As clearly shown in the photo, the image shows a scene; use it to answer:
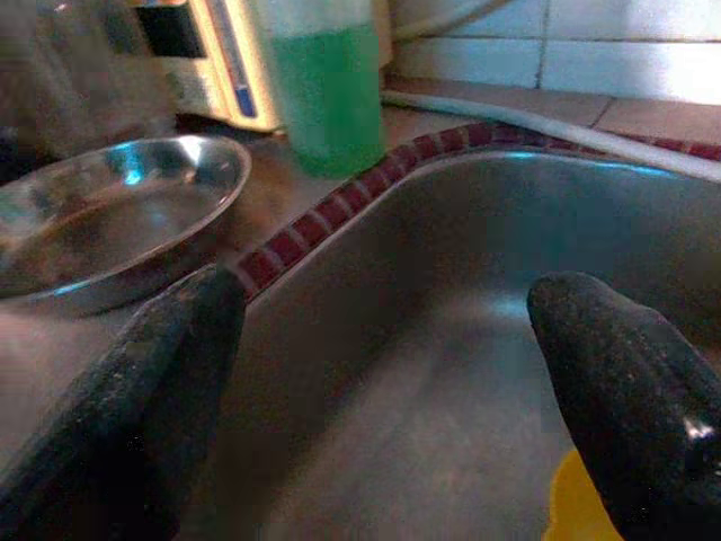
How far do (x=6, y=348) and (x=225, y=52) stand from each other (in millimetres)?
208

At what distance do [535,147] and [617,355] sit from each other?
26.0cm

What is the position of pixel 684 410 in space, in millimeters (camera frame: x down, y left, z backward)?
(18, -42, -57)

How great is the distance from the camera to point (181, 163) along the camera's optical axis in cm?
30.8

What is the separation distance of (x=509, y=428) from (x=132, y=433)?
0.303m

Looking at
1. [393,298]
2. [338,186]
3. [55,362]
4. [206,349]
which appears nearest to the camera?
[206,349]

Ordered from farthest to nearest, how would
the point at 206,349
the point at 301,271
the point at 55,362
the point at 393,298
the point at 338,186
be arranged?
the point at 393,298 → the point at 338,186 → the point at 301,271 → the point at 55,362 → the point at 206,349

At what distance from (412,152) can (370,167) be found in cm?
3.9

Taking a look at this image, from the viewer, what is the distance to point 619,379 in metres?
0.067

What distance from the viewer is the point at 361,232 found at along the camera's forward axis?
28.2 centimetres

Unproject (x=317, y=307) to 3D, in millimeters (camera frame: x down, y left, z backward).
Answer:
(24, 24, -265)

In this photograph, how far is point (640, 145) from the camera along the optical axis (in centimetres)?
26.5

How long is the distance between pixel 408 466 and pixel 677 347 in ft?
0.884

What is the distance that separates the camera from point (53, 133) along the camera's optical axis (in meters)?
0.349

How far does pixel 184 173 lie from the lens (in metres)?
0.310

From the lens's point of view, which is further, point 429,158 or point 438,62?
point 438,62

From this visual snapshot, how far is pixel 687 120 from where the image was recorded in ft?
0.942

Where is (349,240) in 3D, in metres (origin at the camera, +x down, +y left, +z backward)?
(-0.015, 0.005, -0.275)

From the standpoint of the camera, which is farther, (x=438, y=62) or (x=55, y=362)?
(x=438, y=62)

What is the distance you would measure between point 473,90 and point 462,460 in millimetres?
287

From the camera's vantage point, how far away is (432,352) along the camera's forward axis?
14.03 inches

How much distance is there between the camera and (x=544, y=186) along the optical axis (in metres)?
0.303

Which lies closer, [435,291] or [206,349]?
[206,349]
